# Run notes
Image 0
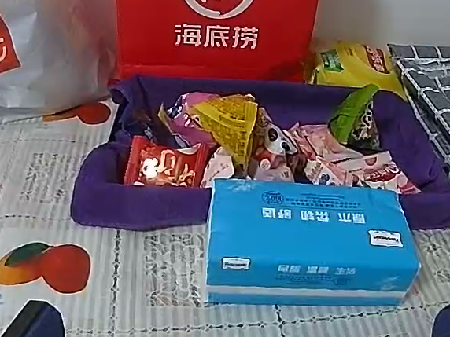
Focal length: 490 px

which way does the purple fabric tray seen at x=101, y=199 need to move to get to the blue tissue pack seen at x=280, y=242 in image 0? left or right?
Right.
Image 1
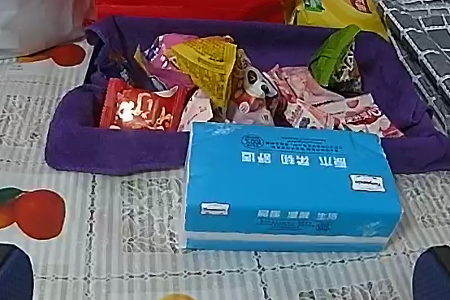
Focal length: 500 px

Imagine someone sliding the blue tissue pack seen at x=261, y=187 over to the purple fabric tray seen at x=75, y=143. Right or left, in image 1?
Left.
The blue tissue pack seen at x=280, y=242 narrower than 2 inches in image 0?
No.
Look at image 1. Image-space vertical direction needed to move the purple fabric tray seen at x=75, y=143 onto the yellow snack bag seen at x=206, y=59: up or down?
Up.
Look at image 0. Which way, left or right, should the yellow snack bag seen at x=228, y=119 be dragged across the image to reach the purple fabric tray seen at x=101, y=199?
Left.
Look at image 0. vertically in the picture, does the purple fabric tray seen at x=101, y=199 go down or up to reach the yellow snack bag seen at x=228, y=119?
Up.
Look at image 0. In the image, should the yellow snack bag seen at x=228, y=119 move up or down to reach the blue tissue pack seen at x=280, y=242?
Down.
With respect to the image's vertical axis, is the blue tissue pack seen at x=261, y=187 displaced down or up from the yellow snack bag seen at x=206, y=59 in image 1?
Down.
